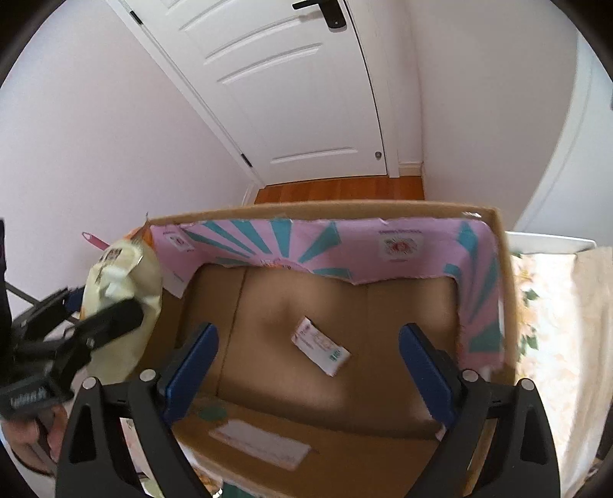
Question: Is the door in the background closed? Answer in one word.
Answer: Yes

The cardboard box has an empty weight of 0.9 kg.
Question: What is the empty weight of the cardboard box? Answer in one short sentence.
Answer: The cardboard box weighs 0.9 kg when empty.

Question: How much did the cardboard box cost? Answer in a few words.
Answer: Can't tell from the photo.

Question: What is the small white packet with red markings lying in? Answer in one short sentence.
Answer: It is lying in the open cardboard box.

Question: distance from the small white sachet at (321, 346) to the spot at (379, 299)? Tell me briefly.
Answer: 6.5 cm or so.

